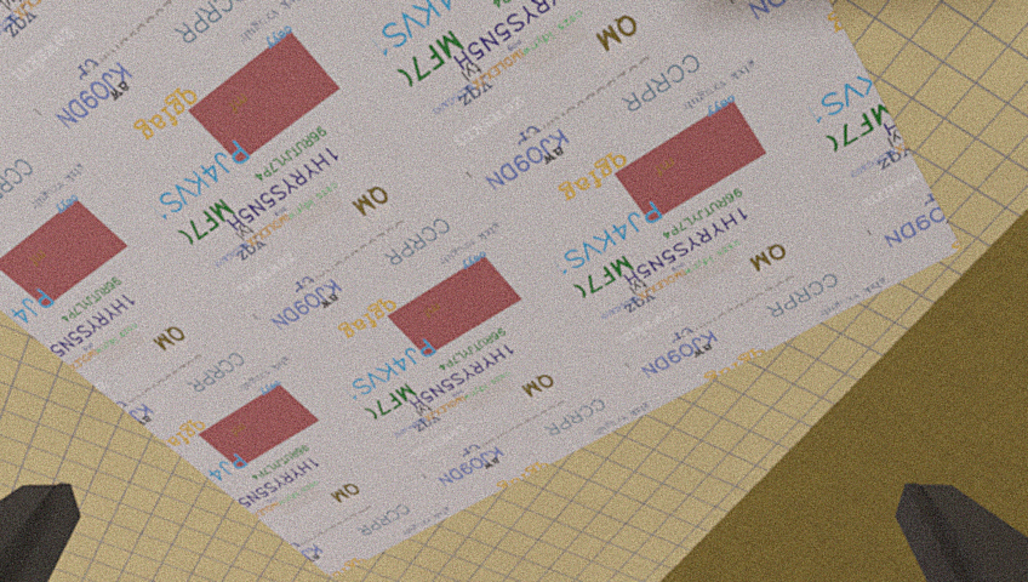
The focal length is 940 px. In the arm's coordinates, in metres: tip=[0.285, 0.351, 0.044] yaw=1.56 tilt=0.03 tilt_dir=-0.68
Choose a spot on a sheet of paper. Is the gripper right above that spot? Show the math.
Sheet of paper: at (433, 227)
Where the gripper would land: (503, 122)
Offset right in the image ≈ -0.017 m
Offset up in the image ≈ -0.028 m
Image right, in the arm's axes = (cos(yaw), sin(yaw)) = (cos(1.56), sin(1.56)) = (0.011, 1.000)
Image up, in the arm's axes = (-sin(yaw), cos(yaw)) = (-1.000, 0.011)
Move = offset right × image right + offset up × image up = -0.017 × (0.011, 1.000) + (-0.028) × (-1.000, 0.011) = (0.028, -0.017) m
Target = tip + move = (0.285, 0.351) + (0.028, -0.017) = (0.313, 0.334) m
Distance to move = √(0.028² + (-0.017)²) = 0.033 m
Lined up (within 0.02 m)? 0.033 ≥ 0.02, so no
